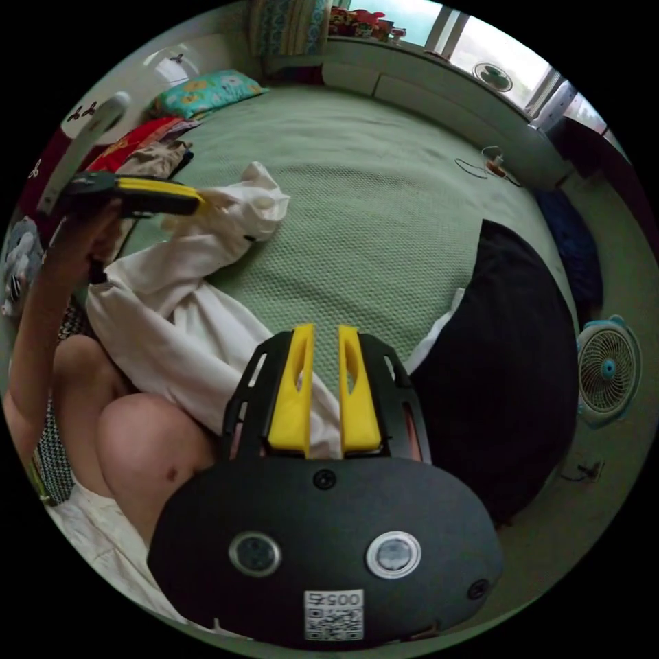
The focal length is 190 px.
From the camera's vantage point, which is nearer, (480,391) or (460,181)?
(480,391)

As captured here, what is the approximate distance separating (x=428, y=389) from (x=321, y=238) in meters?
0.248

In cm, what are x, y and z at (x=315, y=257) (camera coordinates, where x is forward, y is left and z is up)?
(26.3, 2.4, 11.0)

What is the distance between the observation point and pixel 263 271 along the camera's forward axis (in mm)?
252

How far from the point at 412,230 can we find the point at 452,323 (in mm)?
222

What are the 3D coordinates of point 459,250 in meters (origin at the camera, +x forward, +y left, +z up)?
(0.292, -0.237, 0.154)

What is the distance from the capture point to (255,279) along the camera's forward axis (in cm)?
24.8

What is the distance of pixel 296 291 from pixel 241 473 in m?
0.228

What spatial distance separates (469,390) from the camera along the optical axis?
0.443 feet

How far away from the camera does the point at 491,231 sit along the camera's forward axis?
0.212 metres

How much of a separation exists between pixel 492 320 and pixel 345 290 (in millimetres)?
180

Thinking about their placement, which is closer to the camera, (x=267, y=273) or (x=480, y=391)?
(x=480, y=391)

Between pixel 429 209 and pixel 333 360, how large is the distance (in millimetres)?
357

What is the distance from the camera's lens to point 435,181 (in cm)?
35.4

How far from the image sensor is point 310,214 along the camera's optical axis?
28.0cm

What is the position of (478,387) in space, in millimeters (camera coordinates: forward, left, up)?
(133, -126, -46)

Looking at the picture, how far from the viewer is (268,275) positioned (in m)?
0.251

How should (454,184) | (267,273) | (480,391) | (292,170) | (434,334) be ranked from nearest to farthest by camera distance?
(480,391) → (434,334) → (267,273) → (292,170) → (454,184)

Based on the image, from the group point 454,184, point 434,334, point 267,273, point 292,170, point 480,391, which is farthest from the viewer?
point 454,184

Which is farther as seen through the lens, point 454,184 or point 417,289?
point 454,184

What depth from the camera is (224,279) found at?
24.2 cm

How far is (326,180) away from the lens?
303 millimetres

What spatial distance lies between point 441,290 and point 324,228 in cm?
20.4
